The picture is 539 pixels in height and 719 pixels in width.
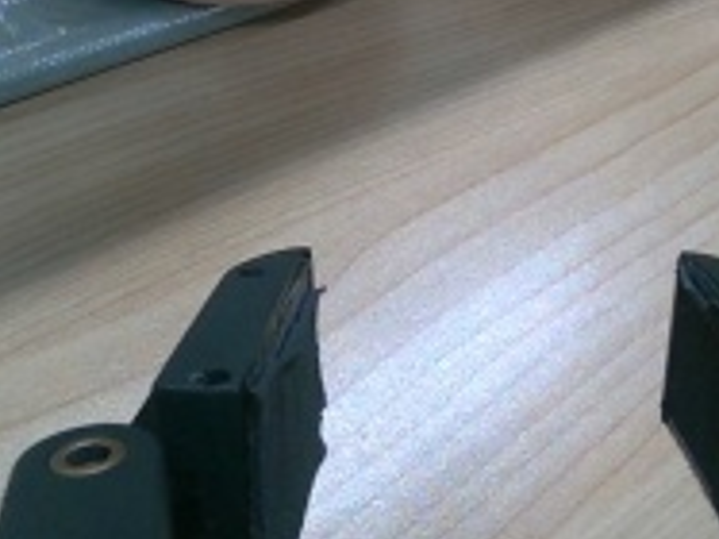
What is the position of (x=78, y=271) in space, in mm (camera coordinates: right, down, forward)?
(-55, 1, 173)

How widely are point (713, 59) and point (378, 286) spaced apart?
0.135m

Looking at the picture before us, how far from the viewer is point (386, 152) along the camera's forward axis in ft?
0.665

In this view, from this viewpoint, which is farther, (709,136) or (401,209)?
(709,136)

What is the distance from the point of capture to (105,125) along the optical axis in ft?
0.638

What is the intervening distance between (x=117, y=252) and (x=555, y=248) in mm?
97

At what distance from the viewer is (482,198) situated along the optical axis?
19.9 centimetres

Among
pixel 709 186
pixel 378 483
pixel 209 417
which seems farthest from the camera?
pixel 709 186

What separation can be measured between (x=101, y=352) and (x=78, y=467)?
9.0cm

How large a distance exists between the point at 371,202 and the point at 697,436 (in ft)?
0.355

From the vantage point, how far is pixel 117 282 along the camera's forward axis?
0.565 ft

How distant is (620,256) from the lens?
19.5 centimetres

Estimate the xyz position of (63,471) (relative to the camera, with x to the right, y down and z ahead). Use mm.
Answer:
(-26, 18, 75)

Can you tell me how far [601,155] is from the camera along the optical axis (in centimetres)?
21.3

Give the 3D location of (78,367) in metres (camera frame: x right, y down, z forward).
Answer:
(-0.052, 0.019, 0.161)

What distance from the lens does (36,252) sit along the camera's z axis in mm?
174

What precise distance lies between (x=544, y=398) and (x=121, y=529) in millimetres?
119

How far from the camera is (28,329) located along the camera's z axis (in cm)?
16.4

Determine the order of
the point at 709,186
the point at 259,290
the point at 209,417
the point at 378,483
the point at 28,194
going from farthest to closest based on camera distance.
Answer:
the point at 709,186 → the point at 28,194 → the point at 378,483 → the point at 259,290 → the point at 209,417

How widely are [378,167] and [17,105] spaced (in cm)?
8.0

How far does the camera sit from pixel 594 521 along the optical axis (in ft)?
0.514

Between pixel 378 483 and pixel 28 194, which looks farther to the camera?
pixel 28 194

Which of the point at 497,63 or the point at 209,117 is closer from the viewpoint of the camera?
the point at 209,117
